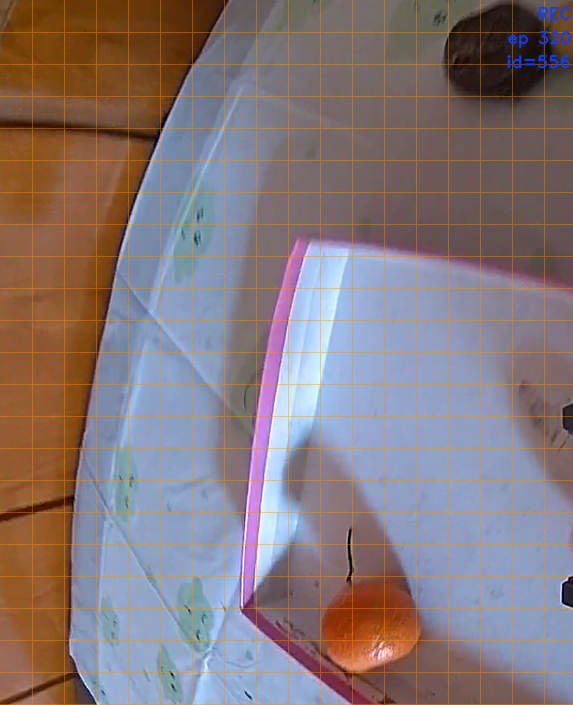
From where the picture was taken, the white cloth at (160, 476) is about 38 centimeters away.
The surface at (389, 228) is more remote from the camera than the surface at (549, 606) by 7 centimeters.
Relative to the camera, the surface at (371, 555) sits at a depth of 24 centimeters.
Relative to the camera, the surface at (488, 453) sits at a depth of 19 centimeters.
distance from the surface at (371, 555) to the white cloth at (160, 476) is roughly 20 centimeters
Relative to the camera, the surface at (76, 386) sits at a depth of 50 centimeters.
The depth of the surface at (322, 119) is 27 centimeters.
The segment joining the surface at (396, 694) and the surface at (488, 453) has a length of 12 centimeters.
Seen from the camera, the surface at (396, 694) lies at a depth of 21 centimeters.
